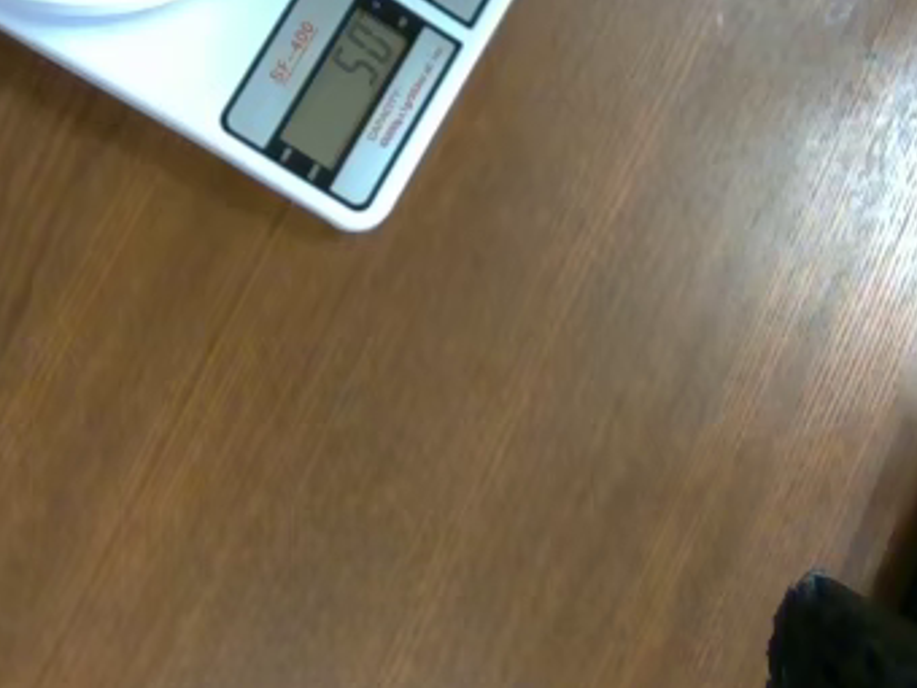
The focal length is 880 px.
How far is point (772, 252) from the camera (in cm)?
31.6
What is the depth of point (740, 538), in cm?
30.8
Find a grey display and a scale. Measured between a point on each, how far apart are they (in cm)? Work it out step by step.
Grey display: at (362, 58), depth ≈ 28.9 cm
Scale: at (279, 9), depth ≈ 28.4 cm
Gap in the image plane ≈ 3.1 cm
Depth gap = 28.9 − 28.4 = 0.5 cm
Total distance = √(gap in the image plane² + depth gap²) = √(3.1² + 0.5²) = 3.1 cm
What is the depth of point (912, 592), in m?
0.307
